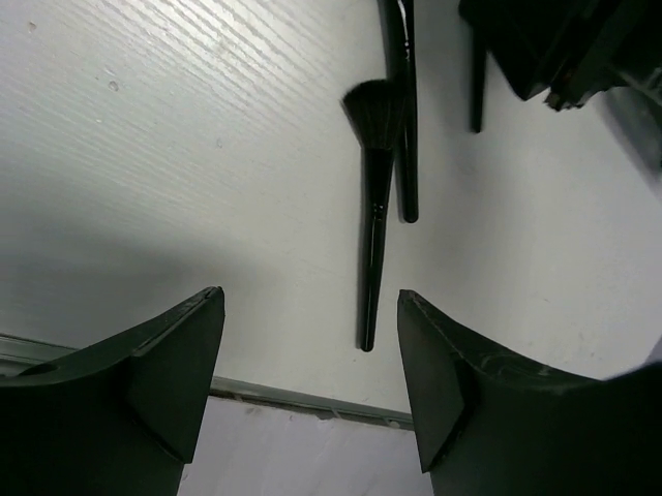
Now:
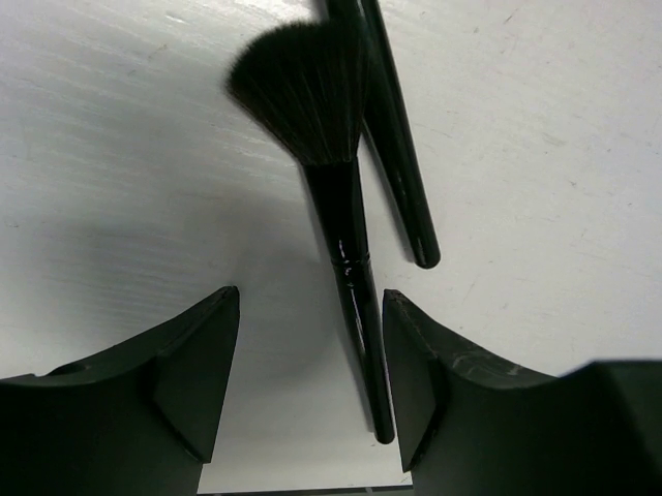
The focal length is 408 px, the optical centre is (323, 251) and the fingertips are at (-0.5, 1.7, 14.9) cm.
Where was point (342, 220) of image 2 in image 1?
[379, 181]
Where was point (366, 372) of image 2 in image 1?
[367, 283]
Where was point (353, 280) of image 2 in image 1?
[376, 216]
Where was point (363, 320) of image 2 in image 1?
[376, 243]
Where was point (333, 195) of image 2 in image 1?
[379, 167]
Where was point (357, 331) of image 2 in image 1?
[370, 249]
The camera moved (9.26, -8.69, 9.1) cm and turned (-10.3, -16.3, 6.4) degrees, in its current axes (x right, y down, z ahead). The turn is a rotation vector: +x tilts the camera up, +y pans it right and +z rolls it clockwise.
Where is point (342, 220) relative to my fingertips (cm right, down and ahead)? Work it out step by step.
In image 1: (379, 181)
Lens distortion: small
Corrected for the turn = (379, 181) rotated by (10.3, 16.3, -6.4) degrees = (498, 78)
Disparity in x = 498 − 342 = 156 px
Pixels from centre = 498 − 323 = 175 px
Depth = (focal length × move right − pixels from centre × move ahead) ÷ disparity = (408 × 9.26 − 175 × 9.1) ÷ 156 = (3778.08 − 1592.5) ÷ 156 = 2185.58 ÷ 156 = 14.0 cm
Right of the camera = (x − centre x) × depth ÷ focal length = (342 − 323) × 14.0 ÷ 408 = 0.7 cm
Down from the camera = (y − centre y) × depth ÷ focal length = (220 − 251) × 14.0 ÷ 408 = -1.1 cm
Offset = (right, down, depth) − fingertips = (0.7, -1.1, 14.0) − (-0.5, 1.7, 14.9) = (1.2, -2.8, -0.9) cm
Between the fingers? no
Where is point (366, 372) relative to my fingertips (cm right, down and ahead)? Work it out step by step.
In image 1: (367, 283)
Lens distortion: small
Corrected for the turn = (367, 283) rotated by (10.3, 16.3, -6.4) degrees = (491, 196)
Disparity in y = 196 − 372 = -176 px
Pixels from centre = 196 − 251 = -55 px
Depth = (focal length × move down − pixels from centre × move ahead) ÷ disparity = (408 × (-8.69) − (-55) × 9.1) ÷ (-176) = (-3545.52 − (-500.5)) ÷ (-176) = -3045.02 ÷ (-176) = 17.3 cm
Right of the camera = (x − centre x) × depth ÷ focal length = (366 − 323) × 17.3 ÷ 408 = 1.8 cm
Down from the camera = (y − centre y) × depth ÷ focal length = (372 − 251) × 17.3 ÷ 408 = 5.1 cm
Offset = (right, down, depth) − fingertips = (1.8, 5.1, 17.3) − (-0.5, 1.7, 14.9) = (2.3, 3.4, 2.4) cm
Between the fingers? no
